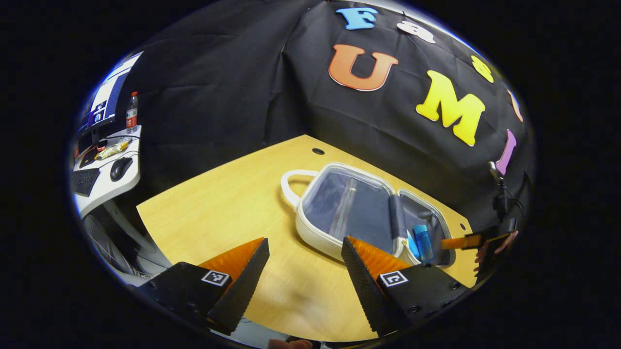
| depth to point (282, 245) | 229 mm. |
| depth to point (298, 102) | 673 mm. |
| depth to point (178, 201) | 216 mm. |
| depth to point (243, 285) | 66 mm. |
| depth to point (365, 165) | 625 mm. |
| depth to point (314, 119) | 690 mm. |
